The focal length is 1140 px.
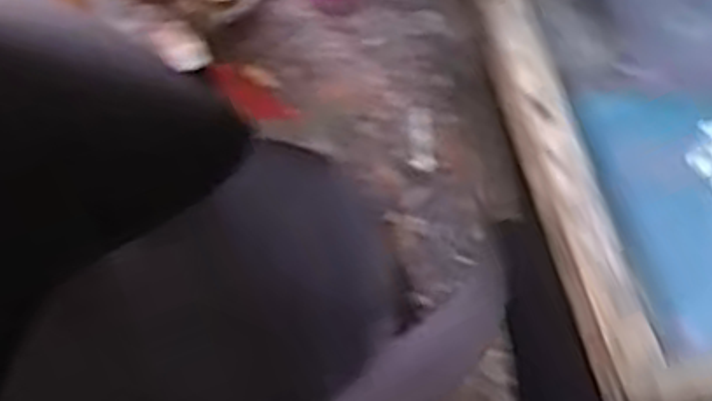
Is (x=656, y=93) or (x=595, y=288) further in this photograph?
(x=656, y=93)

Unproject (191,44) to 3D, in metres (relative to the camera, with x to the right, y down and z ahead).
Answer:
(-0.142, -0.135, 0.980)

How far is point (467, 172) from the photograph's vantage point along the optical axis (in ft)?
3.119

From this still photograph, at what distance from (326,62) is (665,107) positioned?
0.299 metres

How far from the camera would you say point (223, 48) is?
981 millimetres

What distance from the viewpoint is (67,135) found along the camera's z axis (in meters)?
0.800

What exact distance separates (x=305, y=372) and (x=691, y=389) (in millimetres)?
279

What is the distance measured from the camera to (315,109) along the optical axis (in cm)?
97.0

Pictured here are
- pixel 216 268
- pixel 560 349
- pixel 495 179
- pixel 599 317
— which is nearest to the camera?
pixel 599 317

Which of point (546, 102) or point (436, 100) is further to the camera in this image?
point (436, 100)

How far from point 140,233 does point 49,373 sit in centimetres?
11.6

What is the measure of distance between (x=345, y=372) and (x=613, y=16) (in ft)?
1.269

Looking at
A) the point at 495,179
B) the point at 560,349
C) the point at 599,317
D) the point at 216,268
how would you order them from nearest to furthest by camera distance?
the point at 599,317 < the point at 216,268 < the point at 560,349 < the point at 495,179

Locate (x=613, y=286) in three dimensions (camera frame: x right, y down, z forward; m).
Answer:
(0.155, 0.052, 0.687)

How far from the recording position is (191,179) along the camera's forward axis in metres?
0.831

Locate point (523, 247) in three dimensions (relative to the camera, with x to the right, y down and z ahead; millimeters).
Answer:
(135, 38, 916)

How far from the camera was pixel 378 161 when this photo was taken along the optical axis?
95.4 cm

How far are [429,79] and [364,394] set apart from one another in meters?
0.306

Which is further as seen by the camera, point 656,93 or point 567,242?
point 656,93

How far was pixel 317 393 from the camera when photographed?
2.656 ft

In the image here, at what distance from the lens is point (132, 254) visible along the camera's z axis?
786mm

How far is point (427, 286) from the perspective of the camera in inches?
36.03

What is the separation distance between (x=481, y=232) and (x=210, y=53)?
0.914 ft
